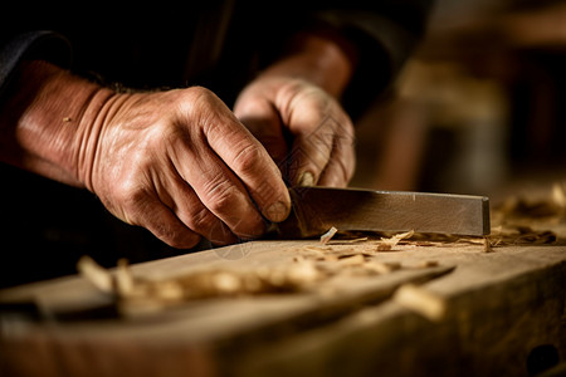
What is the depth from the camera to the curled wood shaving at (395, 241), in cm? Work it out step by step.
Edge pixels: (377, 245), (412, 235)
True size across the line of sight ≈ 2.0 cm
Size in pixels = √((412 - 377)² + (245 - 235)²) = 36 px
Focal length ≈ 1320 px
Distance from the camera = focal length × true size / size in pixels = 1320 × 2.0 / 36 = 73.3 cm
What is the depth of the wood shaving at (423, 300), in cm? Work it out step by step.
Edge pixels: (396, 290), (444, 315)
True size across the line of sight ≈ 2.4 cm
Size in pixels = √((444 - 396)² + (315 - 290)²) = 54 px
Distance from the camera = focal length × true size / size in pixels = 1320 × 2.4 / 54 = 58.7 cm
